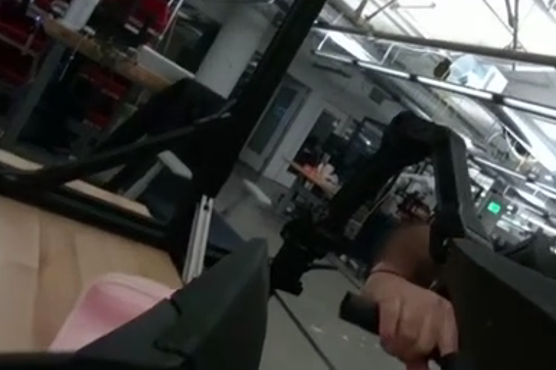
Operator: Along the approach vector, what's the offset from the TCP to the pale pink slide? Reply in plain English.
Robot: 310 millimetres more.
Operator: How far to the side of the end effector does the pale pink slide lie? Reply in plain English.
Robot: 212 millimetres left to line up with the pale pink slide.
